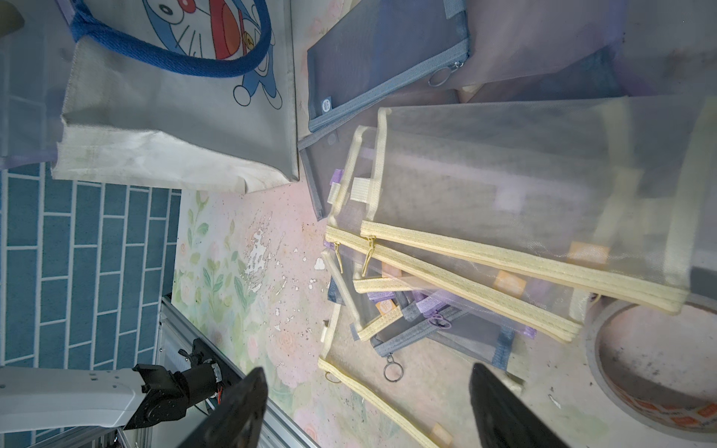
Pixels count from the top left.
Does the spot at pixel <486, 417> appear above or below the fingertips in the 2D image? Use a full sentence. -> The spot at pixel <486, 417> appears below the fingertips in the 2D image.
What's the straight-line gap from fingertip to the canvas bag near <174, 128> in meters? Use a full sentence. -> The distance from the fingertips to the canvas bag near <174, 128> is 0.307 m.
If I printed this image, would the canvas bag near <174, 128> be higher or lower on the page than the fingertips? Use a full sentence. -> In the image, the canvas bag near <174, 128> appears higher than the fingertips.
